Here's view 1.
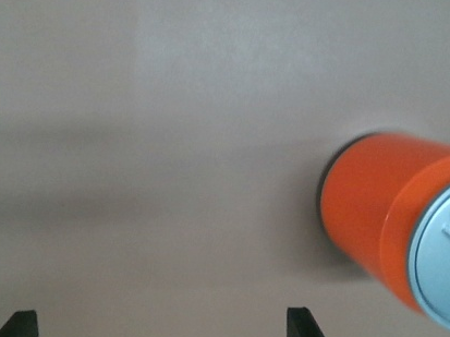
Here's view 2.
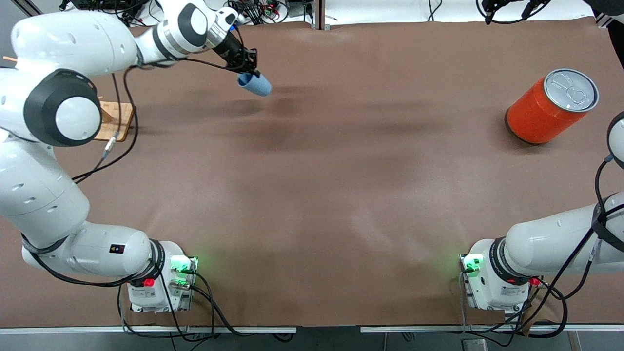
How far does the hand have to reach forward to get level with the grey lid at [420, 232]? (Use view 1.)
Around 20.9 cm.
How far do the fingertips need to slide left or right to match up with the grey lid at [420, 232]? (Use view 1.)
Right: 21.9 cm.
